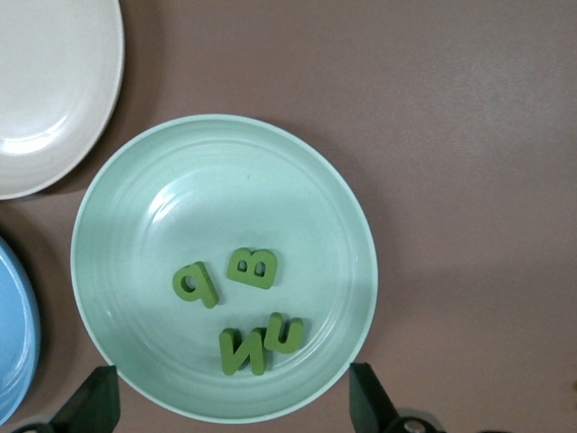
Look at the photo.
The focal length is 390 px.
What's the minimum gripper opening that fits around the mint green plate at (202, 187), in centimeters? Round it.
20

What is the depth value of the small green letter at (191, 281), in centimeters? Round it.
27

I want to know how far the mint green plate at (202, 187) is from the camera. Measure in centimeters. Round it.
26

